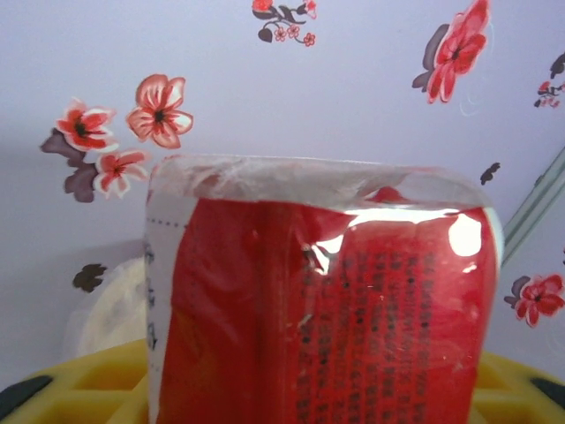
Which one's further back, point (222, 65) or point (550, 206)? point (550, 206)
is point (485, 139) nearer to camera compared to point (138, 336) nope
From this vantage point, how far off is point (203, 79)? 31.8 cm
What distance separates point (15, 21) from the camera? 24.6 cm
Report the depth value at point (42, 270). 35.5 cm
